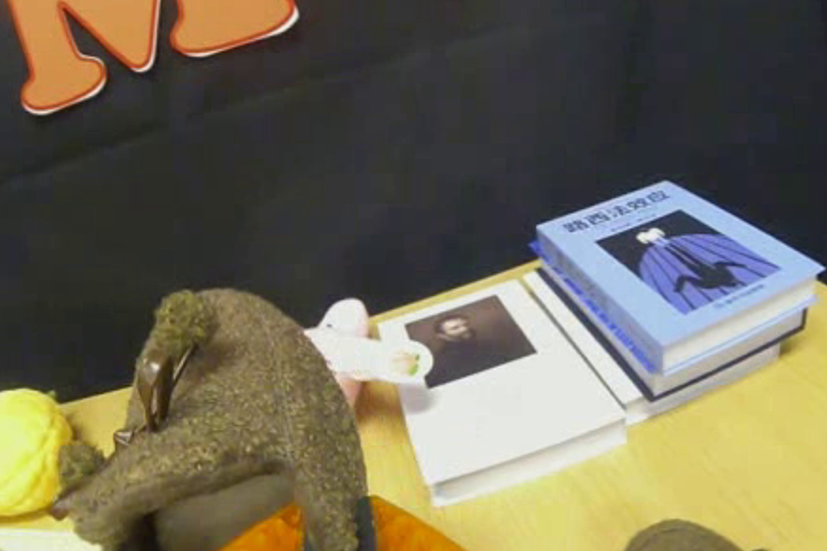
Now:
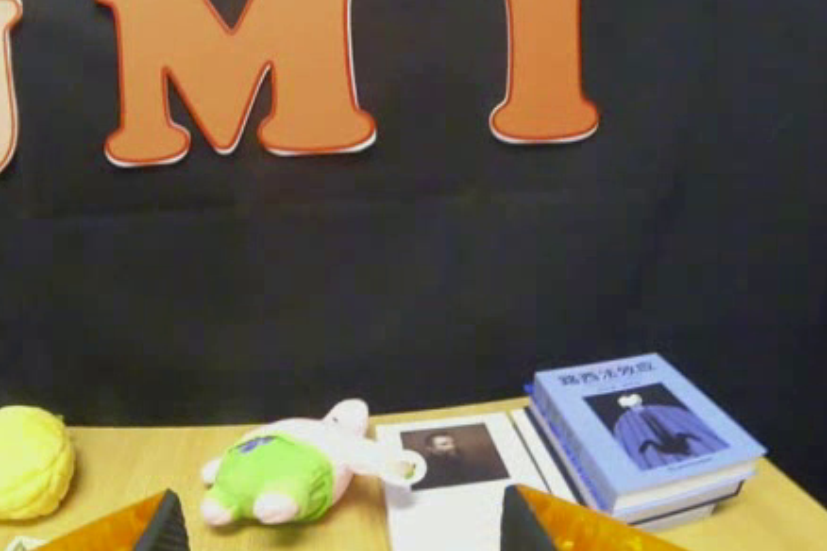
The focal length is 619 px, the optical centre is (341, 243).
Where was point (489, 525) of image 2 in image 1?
[526, 413]
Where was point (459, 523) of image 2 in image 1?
[487, 417]
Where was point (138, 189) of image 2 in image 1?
[68, 134]
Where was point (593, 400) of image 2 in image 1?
[609, 243]
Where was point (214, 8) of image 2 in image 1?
out of view
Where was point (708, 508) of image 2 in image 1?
[775, 350]
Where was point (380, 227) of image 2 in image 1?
[331, 113]
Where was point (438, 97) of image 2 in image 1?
out of view
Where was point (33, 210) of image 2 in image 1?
out of view
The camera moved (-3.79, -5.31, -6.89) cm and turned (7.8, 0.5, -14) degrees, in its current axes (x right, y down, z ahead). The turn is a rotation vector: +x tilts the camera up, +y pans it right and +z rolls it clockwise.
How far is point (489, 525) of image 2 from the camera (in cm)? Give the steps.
Same point in image 1: (526, 413)
Lens distortion: too large to triangulate
Depth by eye ≈ 48.8 cm
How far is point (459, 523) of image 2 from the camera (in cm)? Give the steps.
Same point in image 1: (487, 417)
Lens distortion: too large to triangulate
Depth by eye ≈ 49.6 cm
